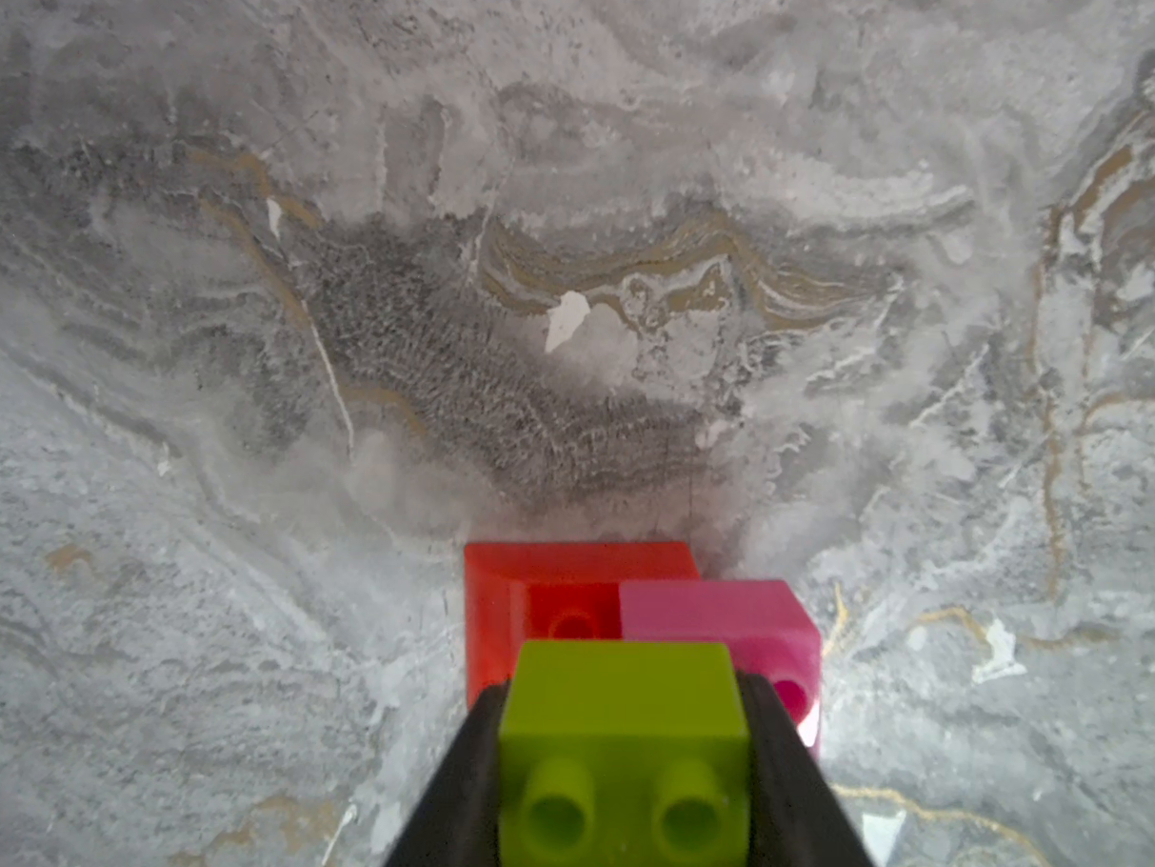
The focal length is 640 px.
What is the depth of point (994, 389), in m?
0.14
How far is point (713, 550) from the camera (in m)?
0.14
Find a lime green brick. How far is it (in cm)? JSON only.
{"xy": [623, 729], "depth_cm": 7.2}
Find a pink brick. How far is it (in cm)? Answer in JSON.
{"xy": [768, 637], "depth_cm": 9.9}
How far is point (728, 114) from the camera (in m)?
0.13
